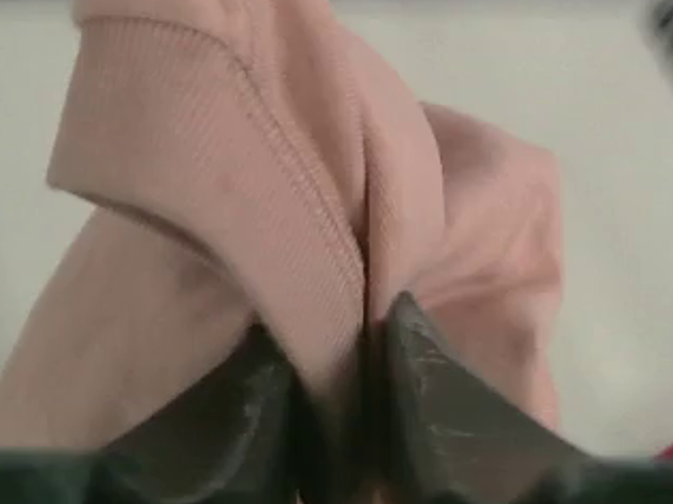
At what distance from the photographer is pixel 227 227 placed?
112 mm

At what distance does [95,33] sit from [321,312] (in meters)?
0.050

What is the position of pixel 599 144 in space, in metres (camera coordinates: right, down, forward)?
(0.230, -0.097, 0.724)

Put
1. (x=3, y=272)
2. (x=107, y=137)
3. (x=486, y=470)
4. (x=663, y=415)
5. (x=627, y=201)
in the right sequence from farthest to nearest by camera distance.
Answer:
(x=627, y=201) > (x=663, y=415) > (x=3, y=272) > (x=107, y=137) > (x=486, y=470)

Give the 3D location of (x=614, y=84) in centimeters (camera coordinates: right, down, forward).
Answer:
(26.1, -16.0, 77.3)

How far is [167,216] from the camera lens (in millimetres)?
111

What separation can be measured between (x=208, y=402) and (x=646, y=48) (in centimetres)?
82.0

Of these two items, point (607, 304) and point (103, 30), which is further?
point (607, 304)

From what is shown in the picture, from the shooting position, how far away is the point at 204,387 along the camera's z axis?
0.328ft

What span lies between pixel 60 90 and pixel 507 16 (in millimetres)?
394

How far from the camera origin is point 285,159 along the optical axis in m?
0.115

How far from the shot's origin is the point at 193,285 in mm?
131

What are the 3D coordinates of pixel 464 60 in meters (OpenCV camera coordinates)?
(0.107, -0.164, 0.697)

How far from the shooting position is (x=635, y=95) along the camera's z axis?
0.778 m

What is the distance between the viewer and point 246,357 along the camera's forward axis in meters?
0.110

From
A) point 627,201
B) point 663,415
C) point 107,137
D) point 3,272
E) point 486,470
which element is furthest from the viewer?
point 627,201

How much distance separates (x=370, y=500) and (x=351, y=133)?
54 mm

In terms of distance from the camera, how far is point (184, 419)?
0.295ft

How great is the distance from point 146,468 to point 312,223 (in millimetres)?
49

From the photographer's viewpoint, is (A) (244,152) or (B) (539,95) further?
(B) (539,95)

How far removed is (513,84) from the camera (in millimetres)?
708

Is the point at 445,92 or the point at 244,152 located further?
the point at 445,92
